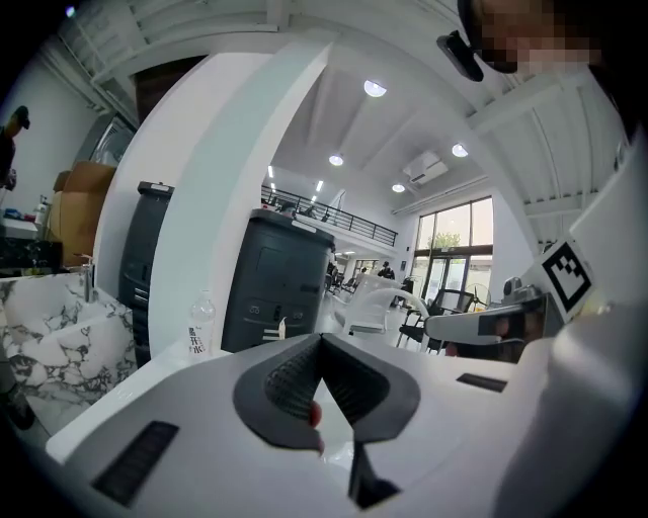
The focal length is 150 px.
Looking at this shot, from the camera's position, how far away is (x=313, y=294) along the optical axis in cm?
83.4

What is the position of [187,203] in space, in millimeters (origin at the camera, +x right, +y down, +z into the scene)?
(-388, -162, 345)

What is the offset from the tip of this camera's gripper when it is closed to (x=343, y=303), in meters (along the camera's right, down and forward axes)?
(0.195, 0.357, 1.290)

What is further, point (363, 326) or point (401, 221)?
point (401, 221)

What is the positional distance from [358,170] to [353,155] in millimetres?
750

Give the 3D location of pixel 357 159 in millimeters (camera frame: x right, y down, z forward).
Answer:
(1452, -4076, 5477)

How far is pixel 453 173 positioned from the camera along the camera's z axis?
4.01 meters

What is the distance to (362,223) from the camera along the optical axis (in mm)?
6445

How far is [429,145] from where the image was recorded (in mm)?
3794

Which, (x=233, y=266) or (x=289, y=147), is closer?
(x=233, y=266)

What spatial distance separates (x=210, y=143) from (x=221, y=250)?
13.87 inches

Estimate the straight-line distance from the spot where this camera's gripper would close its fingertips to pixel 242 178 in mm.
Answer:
482

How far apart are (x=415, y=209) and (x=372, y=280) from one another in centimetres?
630.6

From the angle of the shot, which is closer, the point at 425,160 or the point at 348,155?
the point at 425,160

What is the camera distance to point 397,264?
639.4cm

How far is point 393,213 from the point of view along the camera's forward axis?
6.57m

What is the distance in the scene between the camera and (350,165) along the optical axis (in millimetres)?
5834

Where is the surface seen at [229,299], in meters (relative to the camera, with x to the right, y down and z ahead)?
(-0.432, 0.189, 0.639)

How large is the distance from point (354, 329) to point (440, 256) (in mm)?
5420

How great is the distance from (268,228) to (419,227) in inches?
280.38

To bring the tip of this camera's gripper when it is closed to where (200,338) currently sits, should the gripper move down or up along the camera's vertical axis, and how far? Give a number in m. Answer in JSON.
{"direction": "down", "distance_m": 0.131}

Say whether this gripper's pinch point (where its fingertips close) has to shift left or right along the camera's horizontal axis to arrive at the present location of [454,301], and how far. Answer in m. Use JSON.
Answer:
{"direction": "right", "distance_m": 1.475}

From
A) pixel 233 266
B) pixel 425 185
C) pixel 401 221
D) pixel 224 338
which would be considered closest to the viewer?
pixel 233 266

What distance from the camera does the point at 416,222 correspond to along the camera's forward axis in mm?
5958

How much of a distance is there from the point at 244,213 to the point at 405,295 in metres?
0.59

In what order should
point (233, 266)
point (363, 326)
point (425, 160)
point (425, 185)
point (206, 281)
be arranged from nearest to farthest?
point (206, 281)
point (233, 266)
point (363, 326)
point (425, 160)
point (425, 185)

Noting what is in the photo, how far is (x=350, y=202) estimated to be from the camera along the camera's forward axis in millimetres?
6287
